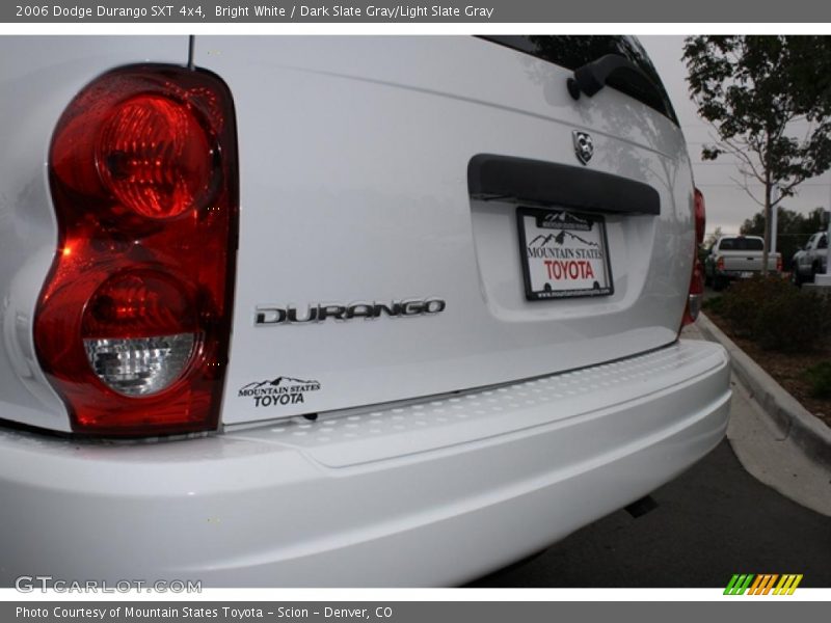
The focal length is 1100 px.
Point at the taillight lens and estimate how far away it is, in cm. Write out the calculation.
Pixel: (140, 251)
Endpoints: (131, 432), (153, 64)
Span in pixels = √((153 − 131)² + (432 − 64)²) = 369 px
Real span ≈ 52.0 cm
Distance = focal length × real span / span in pixels = 1100 × 52.0 / 369 = 155.0 cm
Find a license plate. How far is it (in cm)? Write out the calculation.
Pixel: (563, 254)
Endpoints: (516, 211), (607, 295)
Span in pixels = √((607 − 516)² + (295 − 211)²) = 124 px
Real span ≈ 24.0 cm
Distance = focal length × real span / span in pixels = 1100 × 24.0 / 124 = 212.9 cm
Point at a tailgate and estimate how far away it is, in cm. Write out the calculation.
Pixel: (429, 219)
Endpoints: (242, 219), (691, 223)
Span in pixels = √((691 − 242)² + (223 − 219)²) = 449 px
Real span ≈ 73.1 cm
Distance = focal length × real span / span in pixels = 1100 × 73.1 / 449 = 179.1 cm
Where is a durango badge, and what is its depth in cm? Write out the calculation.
Pixel: (347, 313)
Endpoints: (253, 319), (445, 306)
Span in pixels = √((445 − 253)² + (319 − 306)²) = 192 px
Real span ≈ 29.5 cm
Distance = focal length × real span / span in pixels = 1100 × 29.5 / 192 = 169.0 cm
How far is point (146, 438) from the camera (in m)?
1.573
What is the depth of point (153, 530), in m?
1.472
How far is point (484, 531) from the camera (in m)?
1.699
